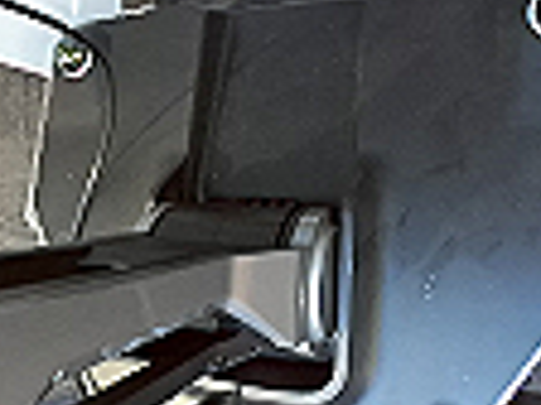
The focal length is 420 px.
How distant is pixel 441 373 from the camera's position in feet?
1.139

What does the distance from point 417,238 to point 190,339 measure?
0.216m

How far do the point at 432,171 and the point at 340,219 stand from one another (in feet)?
0.319

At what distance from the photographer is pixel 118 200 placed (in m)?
0.506

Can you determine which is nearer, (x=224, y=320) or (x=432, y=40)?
(x=224, y=320)

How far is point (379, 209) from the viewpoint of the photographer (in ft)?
1.259

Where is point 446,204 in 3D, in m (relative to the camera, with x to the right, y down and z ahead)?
(0.157, 0.002, 0.363)

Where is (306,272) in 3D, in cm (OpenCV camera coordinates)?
(2.8, 5.3, 31.7)

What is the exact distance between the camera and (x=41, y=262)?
9.72 inches

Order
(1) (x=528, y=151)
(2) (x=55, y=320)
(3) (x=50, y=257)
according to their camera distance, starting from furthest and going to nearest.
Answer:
(1) (x=528, y=151) → (3) (x=50, y=257) → (2) (x=55, y=320)

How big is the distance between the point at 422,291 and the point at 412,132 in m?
0.146

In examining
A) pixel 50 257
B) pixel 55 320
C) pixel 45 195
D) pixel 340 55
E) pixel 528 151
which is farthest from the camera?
pixel 45 195

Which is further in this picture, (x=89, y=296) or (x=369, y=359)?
(x=369, y=359)

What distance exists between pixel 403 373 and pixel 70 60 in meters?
0.524

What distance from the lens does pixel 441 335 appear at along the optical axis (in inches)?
13.82

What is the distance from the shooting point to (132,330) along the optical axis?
18.1 centimetres

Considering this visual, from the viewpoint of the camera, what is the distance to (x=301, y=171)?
0.448m

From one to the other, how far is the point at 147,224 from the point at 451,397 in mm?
304

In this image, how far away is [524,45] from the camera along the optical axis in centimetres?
35.1

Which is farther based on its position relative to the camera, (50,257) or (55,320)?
(50,257)

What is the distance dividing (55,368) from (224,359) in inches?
5.19

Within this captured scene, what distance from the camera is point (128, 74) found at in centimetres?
52.4

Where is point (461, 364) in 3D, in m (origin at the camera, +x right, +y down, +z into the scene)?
(0.162, 0.137, 0.342)
